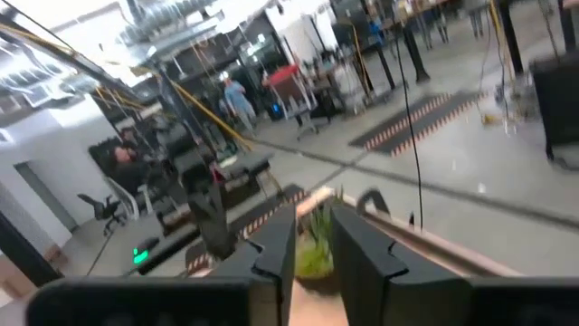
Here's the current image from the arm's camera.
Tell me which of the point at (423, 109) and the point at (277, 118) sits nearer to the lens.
point at (423, 109)
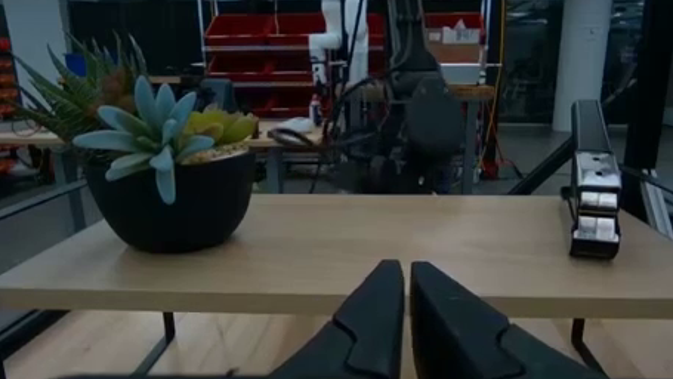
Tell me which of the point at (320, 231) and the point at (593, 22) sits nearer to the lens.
point at (320, 231)
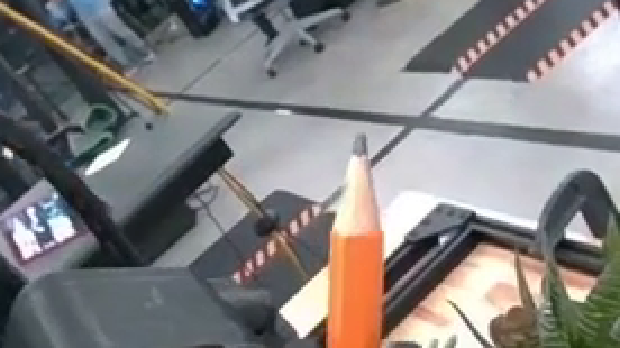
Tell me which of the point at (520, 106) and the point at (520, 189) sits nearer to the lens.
point at (520, 189)
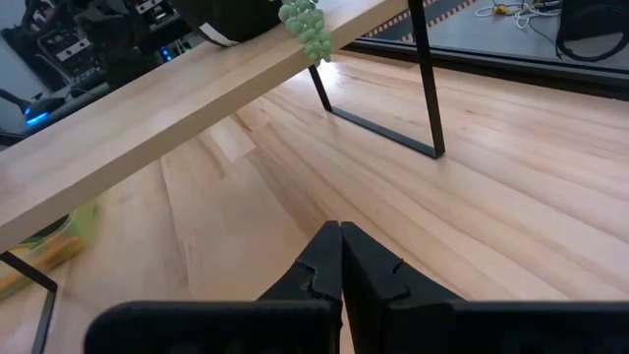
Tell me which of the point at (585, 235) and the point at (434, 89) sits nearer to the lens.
point at (585, 235)
